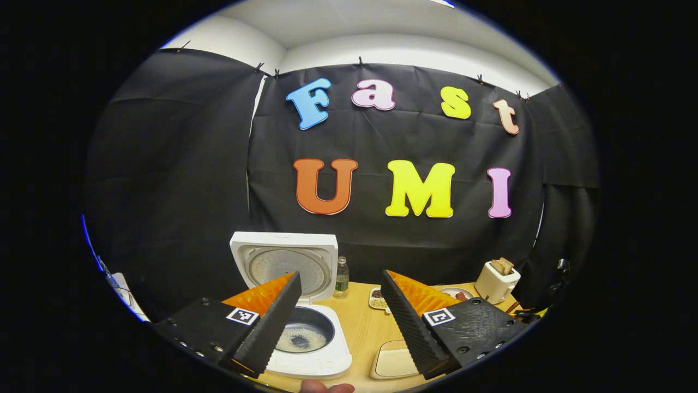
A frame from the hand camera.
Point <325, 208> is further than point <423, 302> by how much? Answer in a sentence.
That's about 0.738 meters.
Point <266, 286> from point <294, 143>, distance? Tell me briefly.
Best guess: 0.841 meters.
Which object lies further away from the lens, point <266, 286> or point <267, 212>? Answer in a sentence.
Point <267, 212> is the farther one.
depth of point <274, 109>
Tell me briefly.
0.792 meters, roughly.
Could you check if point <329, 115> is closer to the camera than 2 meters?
yes
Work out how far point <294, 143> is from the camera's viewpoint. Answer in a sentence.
That's 0.815 meters.
